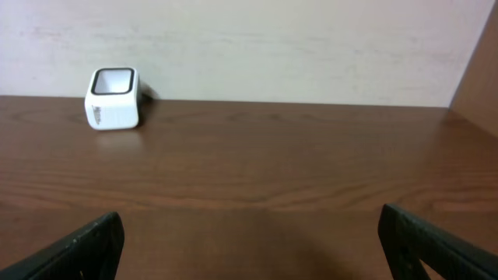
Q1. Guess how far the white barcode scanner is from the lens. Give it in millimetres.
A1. 452

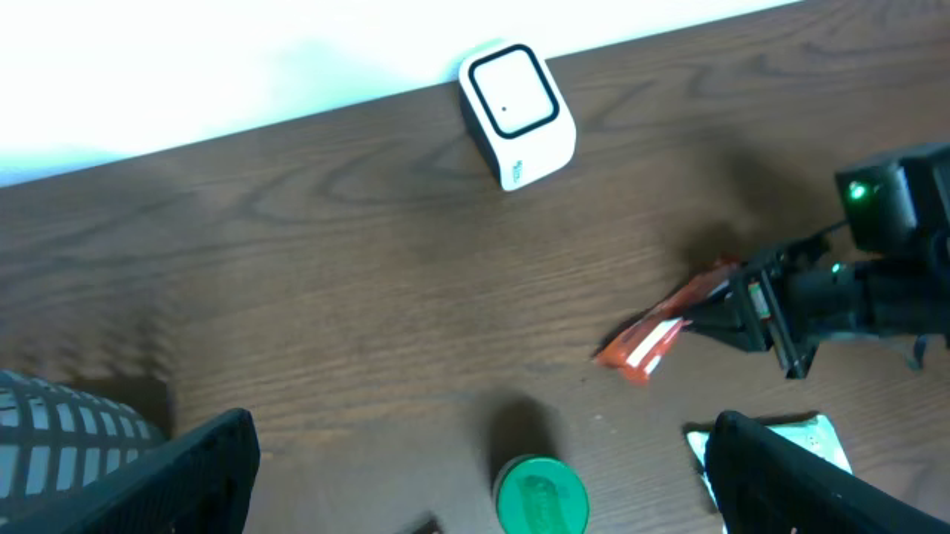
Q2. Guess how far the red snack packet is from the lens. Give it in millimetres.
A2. 446

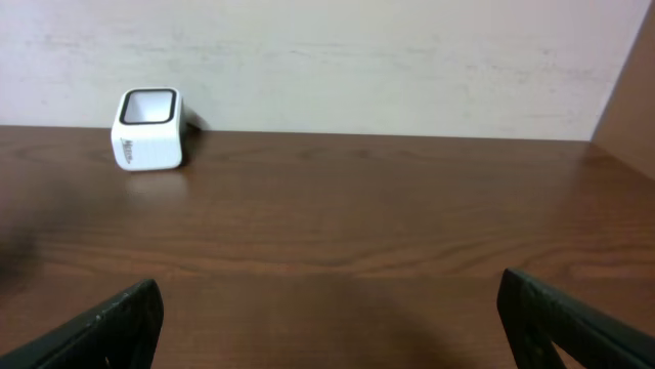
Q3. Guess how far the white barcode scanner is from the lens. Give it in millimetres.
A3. 451

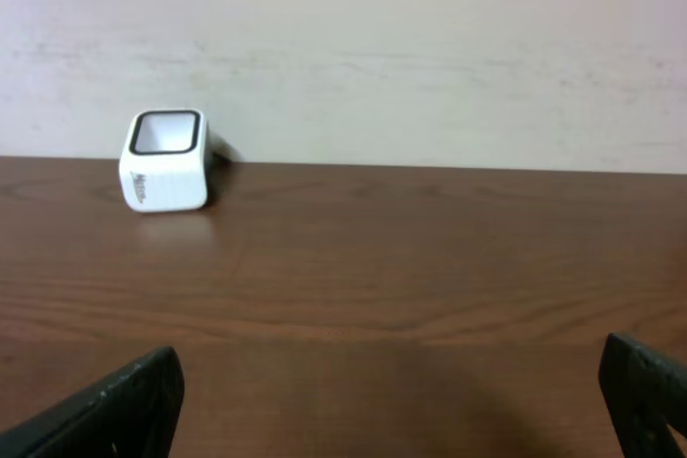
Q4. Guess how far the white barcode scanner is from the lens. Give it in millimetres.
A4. 452

